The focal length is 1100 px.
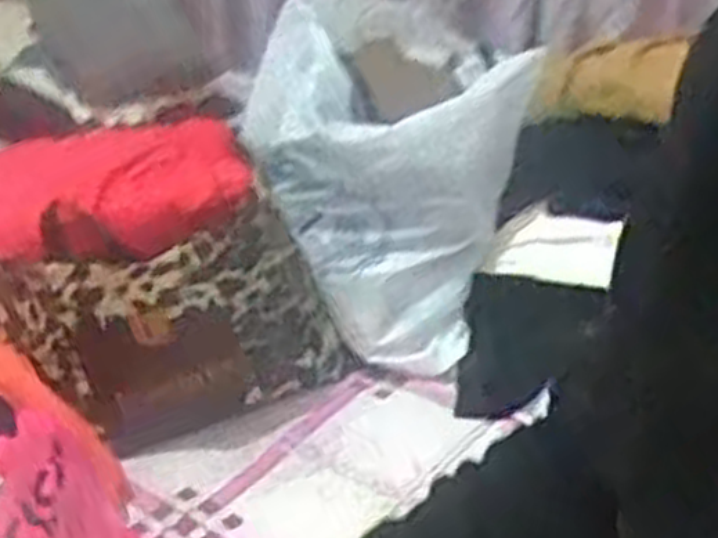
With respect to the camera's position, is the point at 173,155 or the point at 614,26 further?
the point at 614,26

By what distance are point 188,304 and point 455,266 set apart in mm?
379

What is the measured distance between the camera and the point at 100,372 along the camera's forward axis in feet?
3.479

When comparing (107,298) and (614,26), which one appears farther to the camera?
(614,26)

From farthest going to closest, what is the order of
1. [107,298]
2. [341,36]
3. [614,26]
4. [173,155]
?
[614,26] → [341,36] → [173,155] → [107,298]

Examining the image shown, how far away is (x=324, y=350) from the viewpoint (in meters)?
1.292

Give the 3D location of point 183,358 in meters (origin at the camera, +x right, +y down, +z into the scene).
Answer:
(-0.180, 0.092, 1.119)

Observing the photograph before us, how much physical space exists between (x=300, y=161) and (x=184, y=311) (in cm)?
22.1

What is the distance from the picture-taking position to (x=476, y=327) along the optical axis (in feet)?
4.277

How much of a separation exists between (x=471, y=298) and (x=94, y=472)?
536mm

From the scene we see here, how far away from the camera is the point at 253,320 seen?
1.165 meters

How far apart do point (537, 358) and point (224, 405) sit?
13.90 inches

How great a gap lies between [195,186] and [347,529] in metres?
0.391

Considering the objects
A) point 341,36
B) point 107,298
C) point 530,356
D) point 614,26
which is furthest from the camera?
point 614,26

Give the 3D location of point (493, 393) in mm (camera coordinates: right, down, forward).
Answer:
(147, 139, 1252)

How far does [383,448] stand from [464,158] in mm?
345

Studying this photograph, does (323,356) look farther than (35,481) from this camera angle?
Yes

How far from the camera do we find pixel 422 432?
1.225 m

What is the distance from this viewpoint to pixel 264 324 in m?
1.185

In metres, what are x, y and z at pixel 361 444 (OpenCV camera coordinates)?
(0.002, 0.190, 1.194)

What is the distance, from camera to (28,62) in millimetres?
2557

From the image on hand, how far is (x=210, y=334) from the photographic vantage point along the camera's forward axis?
1123mm

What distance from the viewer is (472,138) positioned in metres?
1.278
